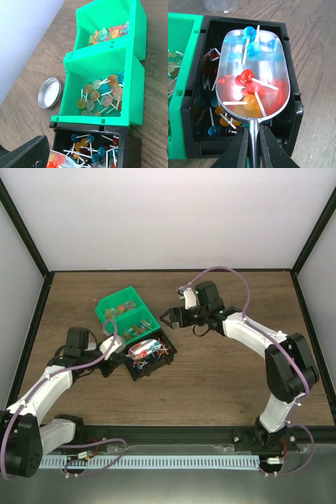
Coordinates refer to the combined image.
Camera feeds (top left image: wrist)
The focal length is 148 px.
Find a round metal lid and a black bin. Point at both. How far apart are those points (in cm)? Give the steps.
Round metal lid: pixel (49, 92), depth ≈ 40.9 cm
Black bin: pixel (131, 151), depth ≈ 18.9 cm
Gap across the image ≈ 20.1 cm
Depth gap = 40.9 − 18.9 = 22.0 cm
Total distance = √(gap across the image² + depth gap²) = √(20.1² + 22.0²) = 29.8 cm
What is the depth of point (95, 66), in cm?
28.0
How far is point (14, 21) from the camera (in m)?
0.53
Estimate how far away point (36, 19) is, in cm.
57.0
